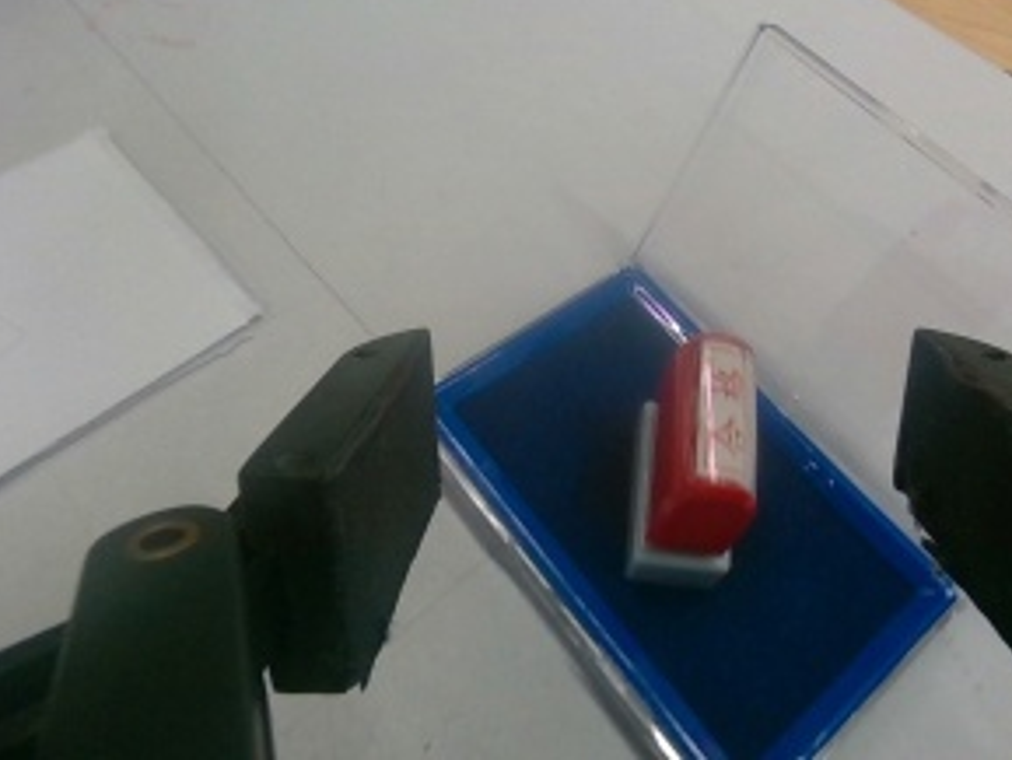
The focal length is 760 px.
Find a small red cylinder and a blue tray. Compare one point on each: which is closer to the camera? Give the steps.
Small red cylinder: pixel (702, 502), depth ≈ 15.7 cm
Blue tray: pixel (754, 660), depth ≈ 18.5 cm
Comparison: 15.7 < 18.5
Answer: small red cylinder
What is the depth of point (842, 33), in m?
0.35
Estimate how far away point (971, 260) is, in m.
0.19
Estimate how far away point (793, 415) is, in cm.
24.0
